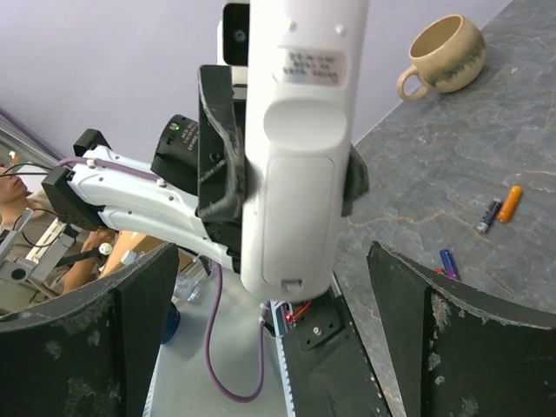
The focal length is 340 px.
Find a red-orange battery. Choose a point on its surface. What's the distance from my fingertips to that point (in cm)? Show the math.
Where the fingertips would meet: at (271, 250), depth: about 14.9 cm
Red-orange battery: at (508, 208), depth: about 35.9 cm
Forward = object depth - fingertip depth = 35.9 - 14.9 = 21.0 cm
Right of the fingertips: about 25.0 cm
Down from the fingertips: about -1.9 cm
Total distance = sqrt(forward^2 + right^2 + down^2) = sqrt(21.0^2 + 25.0^2 + (-1.9)^2) = 32.7 cm
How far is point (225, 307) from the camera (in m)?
0.674
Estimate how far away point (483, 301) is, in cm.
8.3
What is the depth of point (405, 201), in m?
0.486
